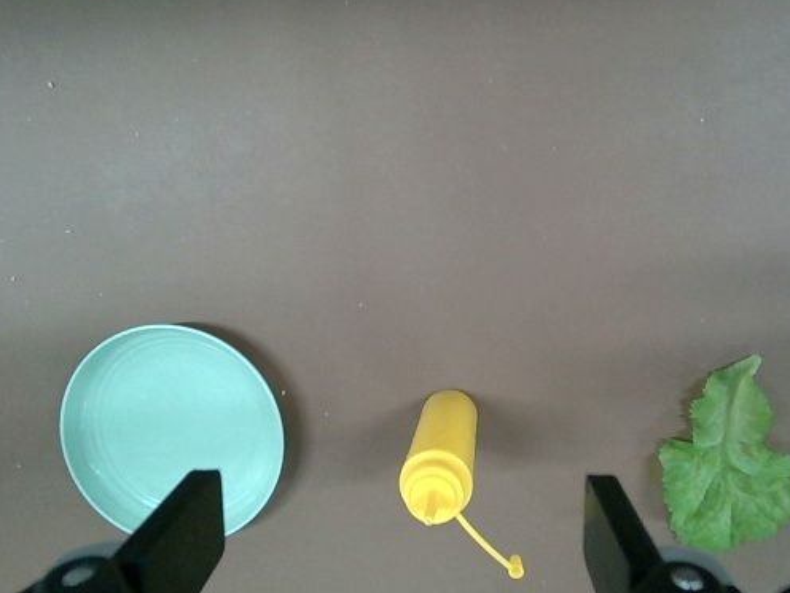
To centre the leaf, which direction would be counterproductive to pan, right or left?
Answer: left
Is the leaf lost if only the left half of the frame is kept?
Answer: yes
